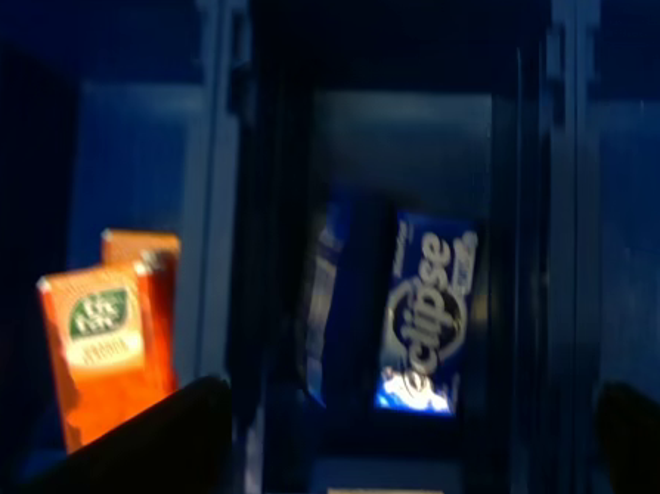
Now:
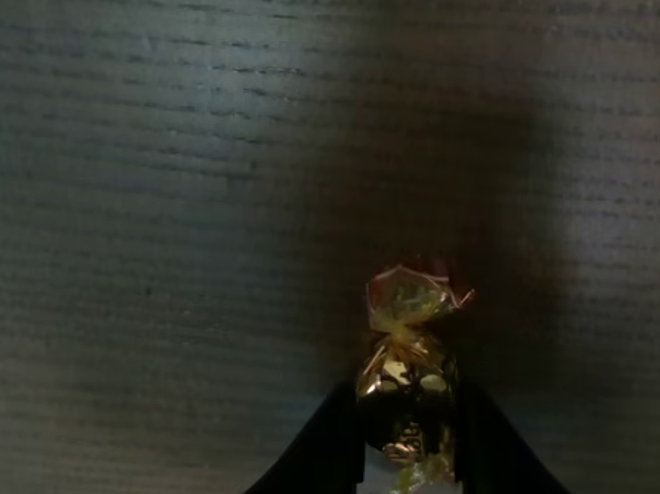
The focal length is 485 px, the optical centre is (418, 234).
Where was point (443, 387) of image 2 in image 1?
moved
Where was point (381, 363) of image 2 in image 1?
moved
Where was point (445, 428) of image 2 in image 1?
moved
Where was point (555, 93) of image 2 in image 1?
out of view
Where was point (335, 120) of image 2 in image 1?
out of view
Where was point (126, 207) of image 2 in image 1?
out of view
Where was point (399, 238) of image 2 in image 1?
out of view
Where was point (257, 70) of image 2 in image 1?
out of view
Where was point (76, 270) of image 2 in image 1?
out of view
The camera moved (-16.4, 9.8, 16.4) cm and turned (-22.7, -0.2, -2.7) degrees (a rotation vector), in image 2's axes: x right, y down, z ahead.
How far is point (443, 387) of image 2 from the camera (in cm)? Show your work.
Same point in image 1: it moved, so can't triangulate
Depth by eye ≈ 8.5 cm
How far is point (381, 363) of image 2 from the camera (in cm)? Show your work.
Same point in image 1: it moved, so can't triangulate
Depth by eye ≈ 8.6 cm
